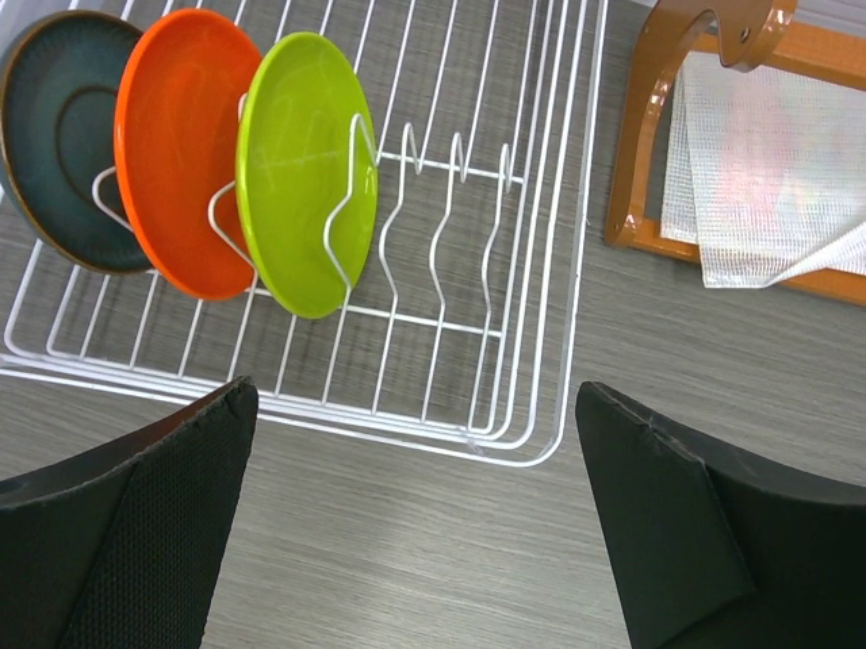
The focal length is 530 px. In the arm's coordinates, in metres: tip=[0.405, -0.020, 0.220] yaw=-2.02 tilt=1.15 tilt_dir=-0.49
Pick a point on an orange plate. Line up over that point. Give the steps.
Orange plate: at (191, 68)
Spot straight below the gripper: (401, 438)
Offset right in the image ≈ -0.110 m
Offset up in the image ≈ 0.173 m
Image right, in the arm's axes = (cos(yaw), sin(yaw)) = (cos(-2.02), sin(-2.02)) = (-0.434, -0.901)
Image up, in the arm's axes = (-sin(yaw), cos(yaw)) = (0.901, -0.434)
Move = offset right · image right + offset up · image up = -0.110 · (-0.434, -0.901) + 0.173 · (0.901, -0.434) = (0.204, 0.024) m
New position = tip + move = (0.405, -0.020) + (0.204, 0.024) = (0.609, 0.004) m
Distance to move = √(0.204² + 0.024²) = 0.205 m
Lined up to begin with (within 0.02 m)? 0.205 ≥ 0.02, so no
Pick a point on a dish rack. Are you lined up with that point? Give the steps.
Dish rack: at (443, 357)
Spot straight below the gripper: (401, 438)
Offset right in the image ≈ 0.027 m
Offset up in the image ≈ 0.053 m
Image right, in the arm's axes = (cos(yaw), sin(yaw)) = (cos(-2.02), sin(-2.02)) = (-0.434, -0.901)
Image up, in the arm's axes = (-sin(yaw), cos(yaw)) = (0.901, -0.434)
Move = offset right · image right + offset up · image up = 0.027 · (-0.434, -0.901) + 0.053 · (0.901, -0.434) = (0.036, -0.047) m
New position = tip + move = (0.405, -0.020) + (0.036, -0.047) = (0.441, -0.067) m
Distance to move = √(0.036² + (-0.047)²) = 0.059 m
Lined up (within 0.02 m)? 0.059 ≥ 0.02, so no
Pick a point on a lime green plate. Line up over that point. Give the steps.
Lime green plate: at (305, 98)
Spot straight below the gripper: (401, 438)
Offset right in the image ≈ -0.054 m
Offset up in the image ≈ 0.164 m
Image right, in the arm's axes = (cos(yaw), sin(yaw)) = (cos(-2.02), sin(-2.02)) = (-0.434, -0.901)
Image up, in the arm's axes = (-sin(yaw), cos(yaw)) = (0.901, -0.434)
Move = offset right · image right + offset up · image up = -0.054 · (-0.434, -0.901) + 0.164 · (0.901, -0.434) = (0.171, -0.023) m
New position = tip + move = (0.405, -0.020) + (0.171, -0.023) = (0.576, -0.043) m
Distance to move = √(0.171² + (-0.023)²) = 0.173 m
Lined up to begin with (within 0.02 m)? 0.173 ≥ 0.02, so no
